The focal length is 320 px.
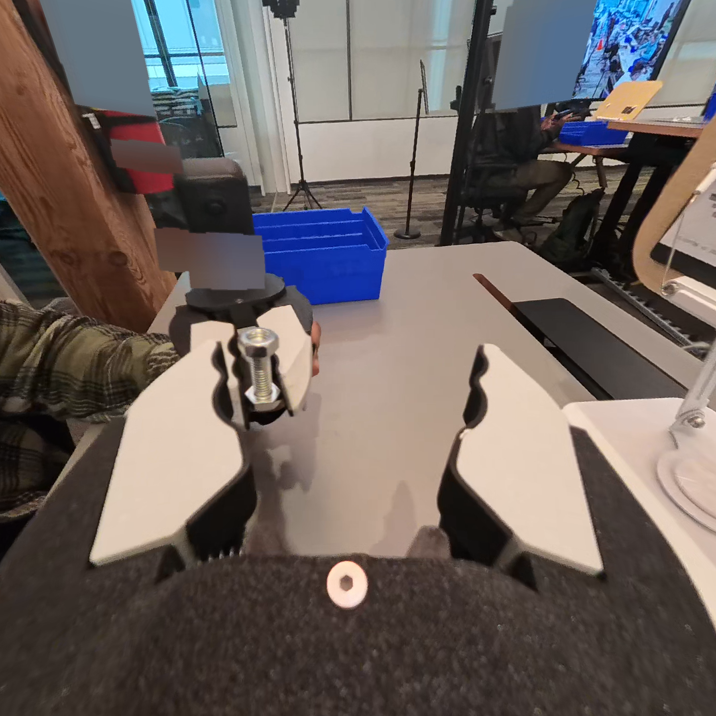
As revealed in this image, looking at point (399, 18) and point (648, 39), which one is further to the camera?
point (399, 18)

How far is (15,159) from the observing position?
0.552 m

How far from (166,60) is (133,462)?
5.338 meters

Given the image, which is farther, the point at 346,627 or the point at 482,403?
the point at 482,403

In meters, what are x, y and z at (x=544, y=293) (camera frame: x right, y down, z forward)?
(0.326, -0.112, 0.580)

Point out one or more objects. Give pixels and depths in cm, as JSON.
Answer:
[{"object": "blue bin", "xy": [318, 259], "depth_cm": 49.6}, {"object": "grey table", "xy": [402, 371], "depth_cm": 42.2}, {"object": "bolt", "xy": [260, 371], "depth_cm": 15.7}]

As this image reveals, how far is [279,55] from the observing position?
12.230ft

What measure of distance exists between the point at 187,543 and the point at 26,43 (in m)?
0.807

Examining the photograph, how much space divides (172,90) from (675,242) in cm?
520.1

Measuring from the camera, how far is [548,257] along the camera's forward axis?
2479 millimetres

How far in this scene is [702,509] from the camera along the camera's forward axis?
273 millimetres

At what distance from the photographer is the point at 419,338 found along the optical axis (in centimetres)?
47.9

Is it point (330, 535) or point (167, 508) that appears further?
point (330, 535)

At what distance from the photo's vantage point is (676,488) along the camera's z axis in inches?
11.36

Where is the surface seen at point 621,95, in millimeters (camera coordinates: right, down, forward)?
(1689, -1682, 2143)

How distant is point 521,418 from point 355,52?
5356mm

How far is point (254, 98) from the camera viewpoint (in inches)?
150.91

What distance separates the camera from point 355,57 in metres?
3.976
